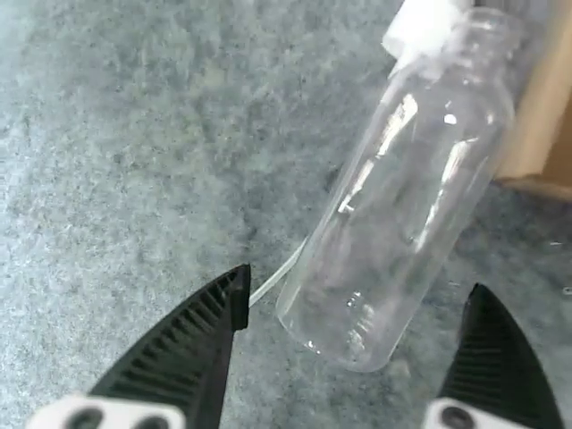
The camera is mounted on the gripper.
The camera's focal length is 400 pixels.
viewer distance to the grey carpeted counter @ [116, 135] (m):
0.22
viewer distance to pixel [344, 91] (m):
0.17
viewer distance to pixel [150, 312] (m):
0.20
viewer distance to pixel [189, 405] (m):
0.08
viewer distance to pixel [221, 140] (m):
0.19
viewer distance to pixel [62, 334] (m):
0.23
